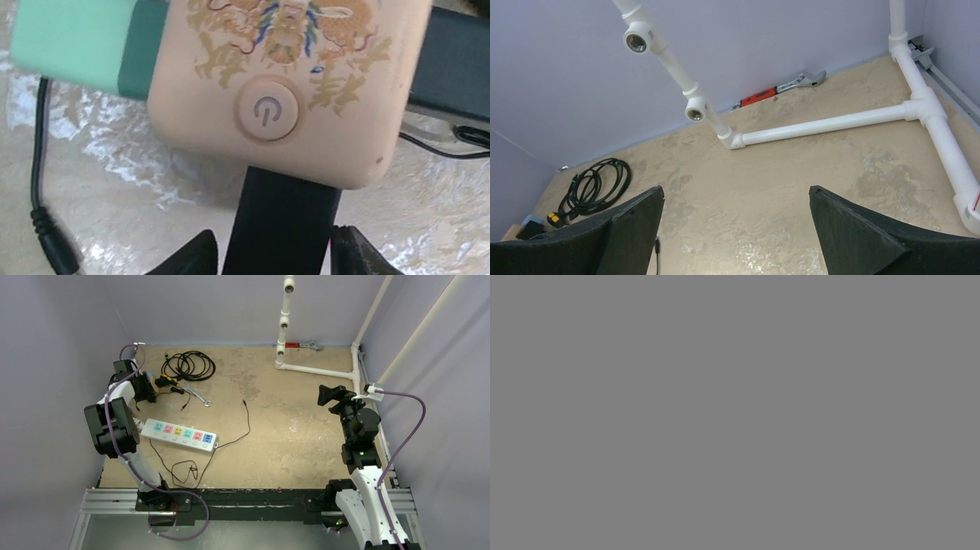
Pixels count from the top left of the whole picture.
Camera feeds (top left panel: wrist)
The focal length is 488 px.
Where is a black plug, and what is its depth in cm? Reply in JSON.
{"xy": [271, 262], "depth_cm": 11.5}
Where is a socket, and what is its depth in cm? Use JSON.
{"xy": [294, 37], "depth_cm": 9.2}
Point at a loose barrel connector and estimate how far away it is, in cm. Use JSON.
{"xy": [56, 257], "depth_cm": 17.4}
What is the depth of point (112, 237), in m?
0.182
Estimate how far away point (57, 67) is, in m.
0.125
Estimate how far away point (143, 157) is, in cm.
17.7
